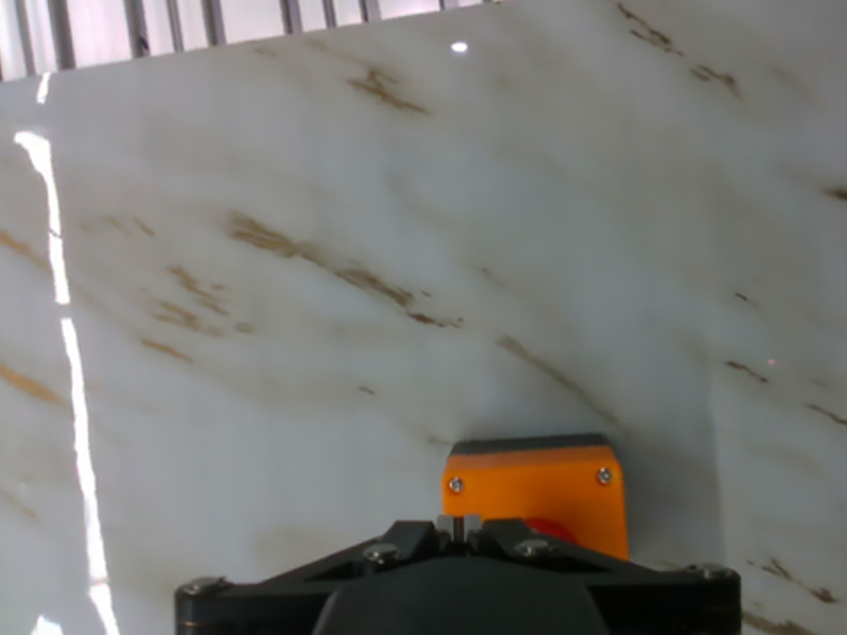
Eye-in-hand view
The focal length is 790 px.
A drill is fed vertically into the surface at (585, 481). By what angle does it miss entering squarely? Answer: About 10 deg.
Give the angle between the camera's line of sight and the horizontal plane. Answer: About 83 deg.
